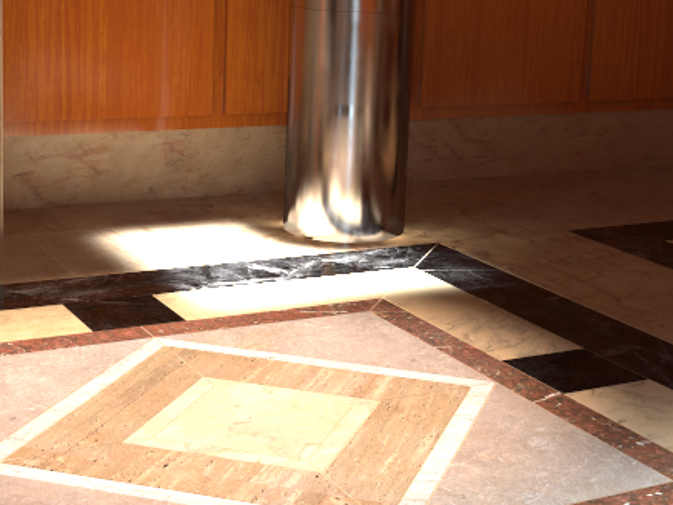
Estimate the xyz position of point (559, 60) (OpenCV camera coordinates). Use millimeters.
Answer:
(889, -763, 5366)

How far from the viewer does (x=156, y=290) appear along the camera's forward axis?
144 inches

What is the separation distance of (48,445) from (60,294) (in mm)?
1012

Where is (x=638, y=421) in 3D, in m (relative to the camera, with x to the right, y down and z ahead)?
(0.63, 0.35, 2.84)

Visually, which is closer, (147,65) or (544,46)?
(147,65)

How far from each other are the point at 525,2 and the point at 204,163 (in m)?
1.43

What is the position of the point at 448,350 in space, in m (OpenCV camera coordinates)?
(0.27, 0.23, 3.25)

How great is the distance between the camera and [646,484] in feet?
8.29

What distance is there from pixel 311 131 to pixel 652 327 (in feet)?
4.14

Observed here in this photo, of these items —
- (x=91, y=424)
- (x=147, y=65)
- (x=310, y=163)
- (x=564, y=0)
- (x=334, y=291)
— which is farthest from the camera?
(x=564, y=0)

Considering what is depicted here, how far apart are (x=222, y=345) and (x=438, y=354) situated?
50 cm

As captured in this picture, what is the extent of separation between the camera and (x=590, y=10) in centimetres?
540

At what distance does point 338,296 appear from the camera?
3.66 metres

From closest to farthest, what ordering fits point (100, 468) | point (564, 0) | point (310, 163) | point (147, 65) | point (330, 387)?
point (100, 468) < point (330, 387) < point (310, 163) < point (147, 65) < point (564, 0)

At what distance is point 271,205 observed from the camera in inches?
185

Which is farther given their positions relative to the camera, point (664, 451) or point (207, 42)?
point (207, 42)

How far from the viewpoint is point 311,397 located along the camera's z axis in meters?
2.91

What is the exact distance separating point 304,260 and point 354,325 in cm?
63

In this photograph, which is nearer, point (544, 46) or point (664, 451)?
point (664, 451)

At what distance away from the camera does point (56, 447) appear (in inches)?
103

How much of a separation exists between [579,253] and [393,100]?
29.4 inches

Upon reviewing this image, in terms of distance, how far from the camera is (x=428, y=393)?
2957 millimetres

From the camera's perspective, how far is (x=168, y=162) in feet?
15.5
